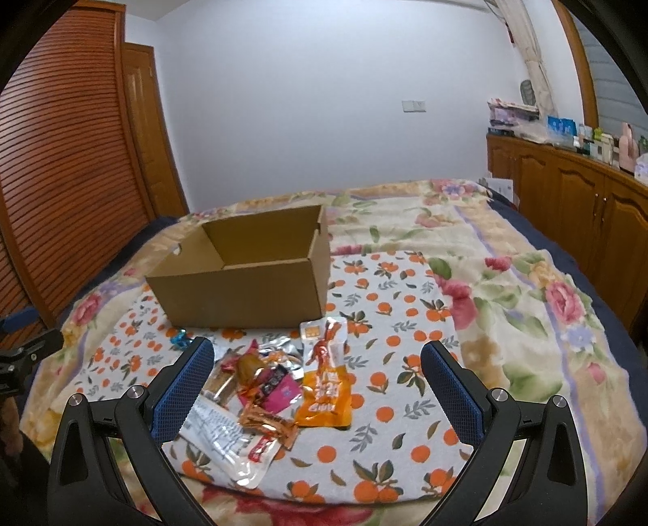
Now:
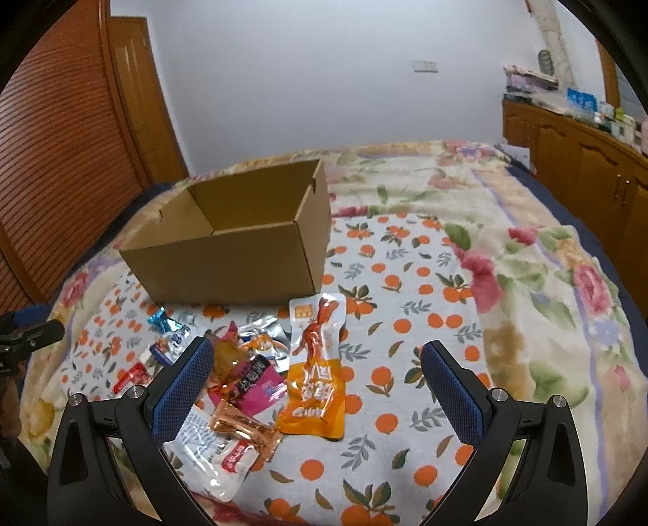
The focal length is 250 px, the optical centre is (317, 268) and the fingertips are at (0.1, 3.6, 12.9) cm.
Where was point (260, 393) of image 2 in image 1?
[280, 396]
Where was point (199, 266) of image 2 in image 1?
[224, 294]
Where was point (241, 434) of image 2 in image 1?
[268, 427]
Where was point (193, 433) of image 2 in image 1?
[222, 431]
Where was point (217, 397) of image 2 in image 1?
[244, 399]
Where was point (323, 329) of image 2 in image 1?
[329, 345]
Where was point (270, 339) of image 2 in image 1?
[286, 354]
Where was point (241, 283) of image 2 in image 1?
[260, 309]
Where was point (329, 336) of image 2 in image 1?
[335, 349]
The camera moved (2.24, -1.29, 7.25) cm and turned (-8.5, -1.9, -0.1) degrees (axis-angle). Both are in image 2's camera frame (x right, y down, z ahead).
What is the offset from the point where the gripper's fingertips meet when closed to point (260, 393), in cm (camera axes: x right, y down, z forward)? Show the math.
Same point in image 1: (280, 396)
Lens distortion: large, but it mostly cancels out here
Corrected for the turn = (280, 396) rotated by (8.5, 1.9, 0.1) degrees = (290, 352)
Shift in y = 352 − 393 = -41 px
Pixels from centre = 352 − 268 = 84 px
Depth = (focal length × move down − pixels from centre × move ahead) ÷ shift = (250 × (-1.29) − 84 × 7.25) ÷ (-41) = (-322.5 − 609) ÷ (-41) = -931.5 ÷ (-41) = 22.7 cm
Right of the camera ≈ -5.8 cm
Down from the camera ≈ 12.8 cm
Offset = (right, down, depth) − fingertips = (-5.8, 12.8, 22.7) − (0.1, 3.6, 12.9) = (-5.9, 9.2, 9.8) cm
Is that point where the fingertips would close? no
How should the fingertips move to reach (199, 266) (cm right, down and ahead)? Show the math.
Same point in image 1: (224, 294)
Lens distortion: too large to triangulate
Depth ≈ 29.8 cm
Right of the camera ≈ -15.2 cm
Down from the camera ≈ -0.2 cm
Offset = (right, down, depth) − fingertips = (-15.2, -0.2, 29.8) − (0.1, 3.6, 12.9) = (-15.3, -3.8, 16.9) cm
Is that point where the fingertips would close? no
